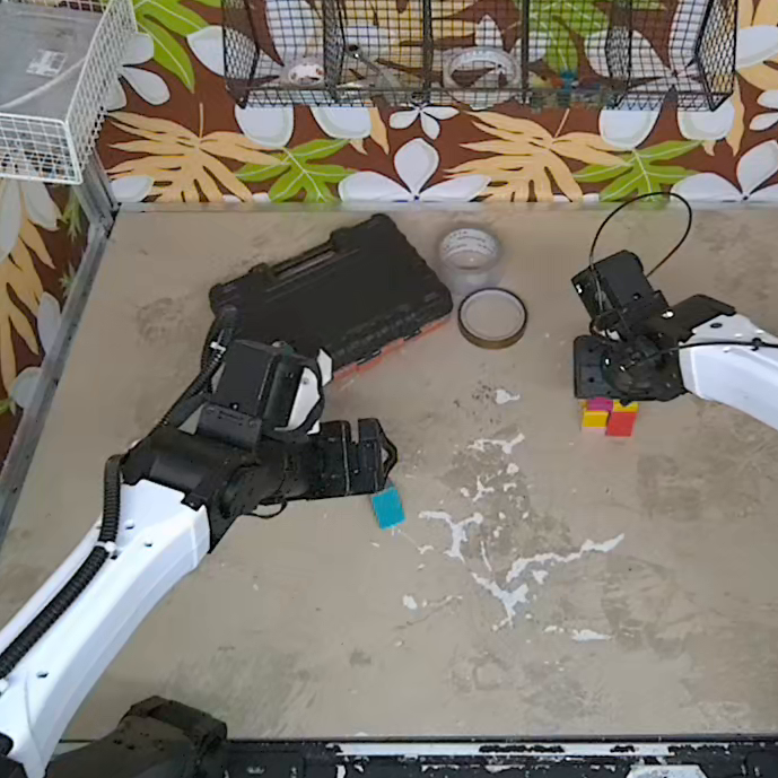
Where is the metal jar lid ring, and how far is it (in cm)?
(486, 311), 110.5 cm
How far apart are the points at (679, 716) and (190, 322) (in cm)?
74.3
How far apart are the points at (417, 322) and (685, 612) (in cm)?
45.1
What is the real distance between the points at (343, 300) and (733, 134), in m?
0.596
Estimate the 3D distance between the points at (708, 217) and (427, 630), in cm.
71.7
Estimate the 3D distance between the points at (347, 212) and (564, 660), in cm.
71.4
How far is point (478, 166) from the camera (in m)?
1.221
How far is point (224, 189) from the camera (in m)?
1.246
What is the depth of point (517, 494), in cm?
94.6
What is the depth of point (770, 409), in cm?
60.5
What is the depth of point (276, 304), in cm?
105.8
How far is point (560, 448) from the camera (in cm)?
99.0
